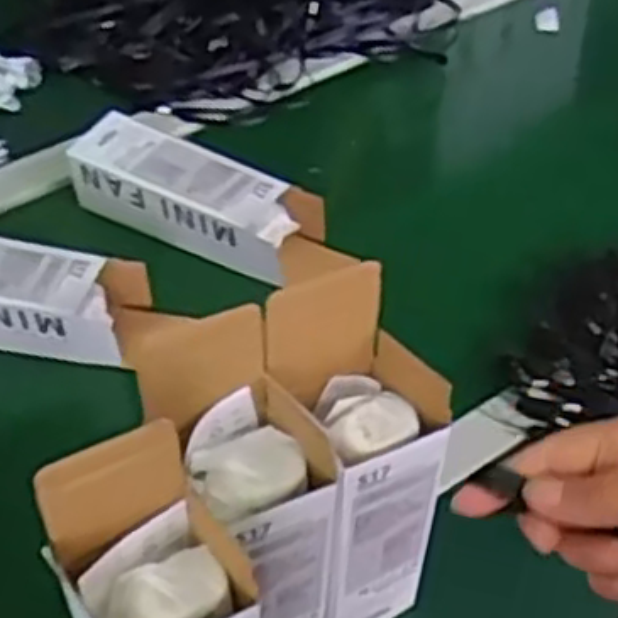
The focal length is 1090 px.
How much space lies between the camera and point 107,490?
18.05 inches

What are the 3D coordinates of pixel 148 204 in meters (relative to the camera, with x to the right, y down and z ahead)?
(-0.127, -0.083, 0.888)

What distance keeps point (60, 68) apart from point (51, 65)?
0.012 metres

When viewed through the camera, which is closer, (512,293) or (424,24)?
(512,293)

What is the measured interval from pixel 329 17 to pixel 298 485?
68.8 cm

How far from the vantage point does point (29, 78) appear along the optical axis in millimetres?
1060

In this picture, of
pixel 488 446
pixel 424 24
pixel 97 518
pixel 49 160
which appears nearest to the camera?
pixel 97 518

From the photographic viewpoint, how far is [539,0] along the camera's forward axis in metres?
1.224

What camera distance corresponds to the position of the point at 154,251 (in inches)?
36.85

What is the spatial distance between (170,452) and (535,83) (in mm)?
939

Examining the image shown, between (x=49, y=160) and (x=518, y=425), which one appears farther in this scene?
(x=49, y=160)

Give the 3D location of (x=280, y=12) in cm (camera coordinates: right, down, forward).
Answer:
(-2.7, -28.8, 109.2)

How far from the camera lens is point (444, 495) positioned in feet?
2.385

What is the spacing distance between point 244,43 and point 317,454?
0.644 metres

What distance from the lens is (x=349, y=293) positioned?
20.86 inches

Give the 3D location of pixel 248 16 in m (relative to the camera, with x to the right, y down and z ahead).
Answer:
(-0.058, -0.281, 1.079)

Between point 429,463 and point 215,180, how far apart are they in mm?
399

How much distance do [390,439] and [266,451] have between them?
0.209ft

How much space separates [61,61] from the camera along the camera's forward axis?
42.51 inches

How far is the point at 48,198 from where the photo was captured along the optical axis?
954mm

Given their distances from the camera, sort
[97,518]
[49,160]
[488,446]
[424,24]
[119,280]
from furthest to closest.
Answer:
1. [424,24]
2. [49,160]
3. [119,280]
4. [488,446]
5. [97,518]

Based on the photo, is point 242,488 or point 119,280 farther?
point 119,280

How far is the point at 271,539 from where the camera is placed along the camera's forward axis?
521 mm
